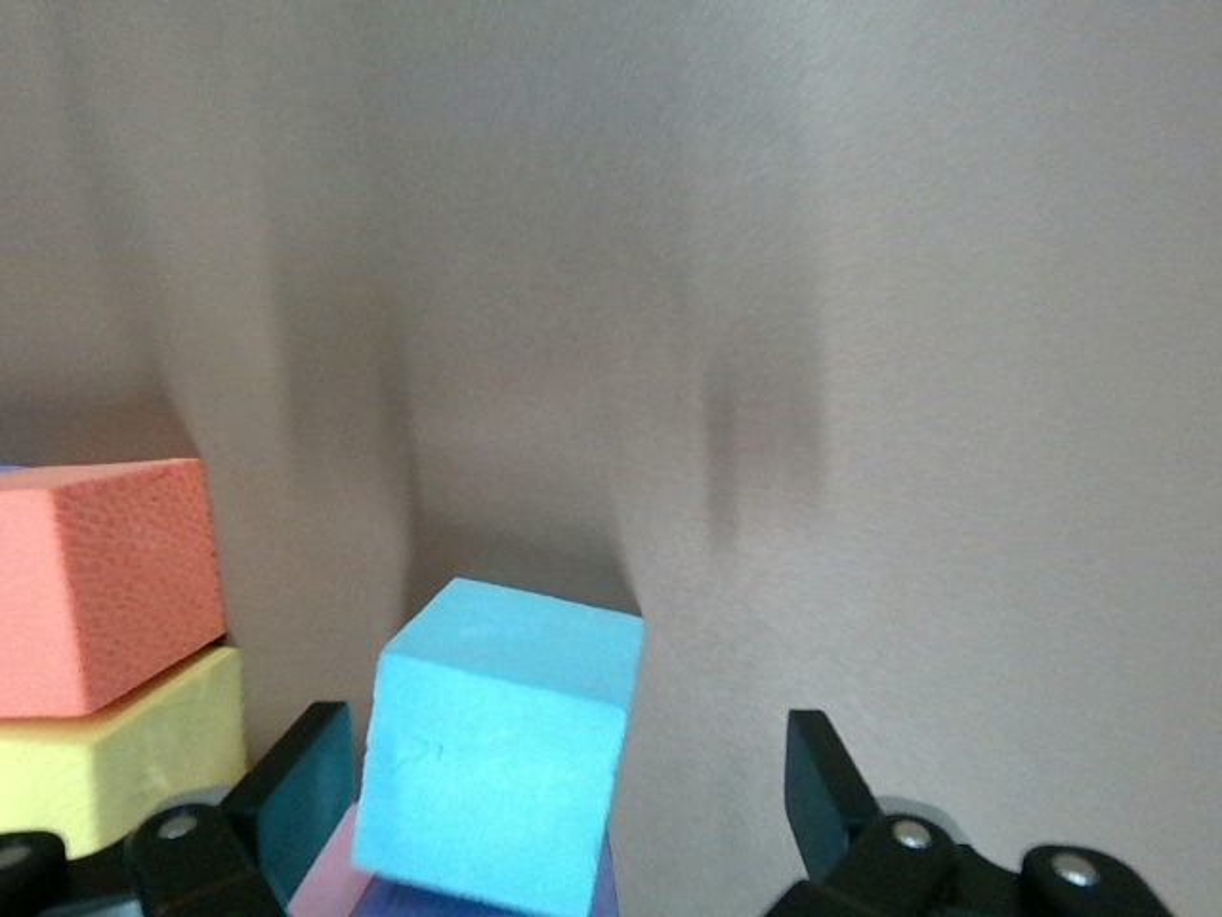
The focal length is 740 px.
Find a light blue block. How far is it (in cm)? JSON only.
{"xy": [503, 688], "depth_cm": 15.4}
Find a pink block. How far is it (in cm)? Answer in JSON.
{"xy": [333, 887], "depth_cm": 20.8}
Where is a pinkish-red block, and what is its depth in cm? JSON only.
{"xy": [107, 553], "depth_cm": 19.5}
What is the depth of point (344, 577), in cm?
23.6
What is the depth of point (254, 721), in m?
0.247
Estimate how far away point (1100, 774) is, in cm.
21.9
